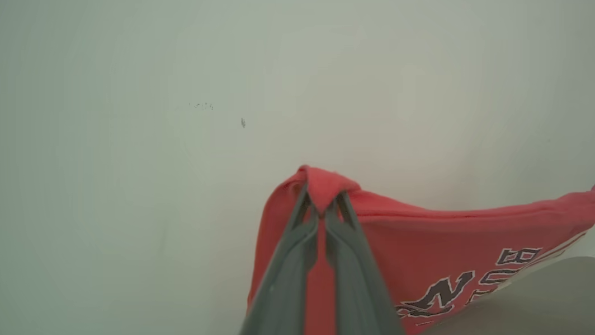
Along the viewing direction, how far away is the spot at pixel (192, 120)? Give it in inches. Reply in plain English. The z-distance from the camera to the spot at pixel (192, 120) is 10.2 in.
How far is the spot at pixel (232, 278) from me, looking through this camera? Give it in inches. Reply in plain English. Relative to the camera, the spot at pixel (232, 278) sits at a depth of 12.6 in.
closer one? the spot at pixel (136, 5) / the spot at pixel (401, 46)
Reply in plain English. Comparing the spot at pixel (136, 5) with the spot at pixel (401, 46), the nearer to the camera is the spot at pixel (136, 5).
The spot at pixel (473, 60) or the spot at pixel (345, 3), farther from camera? Reply in plain English. Comparing the spot at pixel (345, 3) and the spot at pixel (473, 60), the more distant object is the spot at pixel (473, 60).
how far apart the spot at pixel (401, 46) and the spot at pixel (345, 3)
Give it in inches. Reply in plain English. As the crow flies, the spot at pixel (401, 46) to the spot at pixel (345, 3) is 3.2 in.
Measure the straight-line distance from the spot at pixel (232, 278) to the spot at pixel (473, 60). Give it in inches. Reply in plain English. The real-world distance between the spot at pixel (232, 278) and the spot at pixel (473, 60) is approximately 16.4 in.
distance camera the spot at pixel (231, 83)
Give it in inches. Reply in plain English. Looking through the camera, the spot at pixel (231, 83) is about 10.3 in away.
